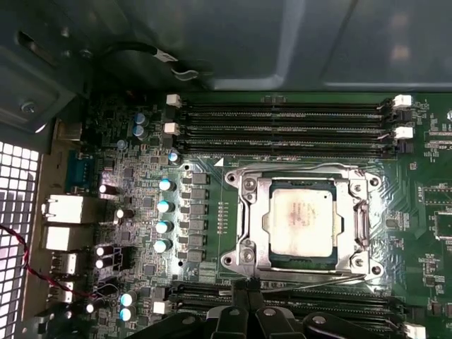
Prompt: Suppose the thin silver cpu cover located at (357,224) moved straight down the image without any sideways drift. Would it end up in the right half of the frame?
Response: yes

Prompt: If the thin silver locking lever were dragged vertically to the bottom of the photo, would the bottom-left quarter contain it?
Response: no

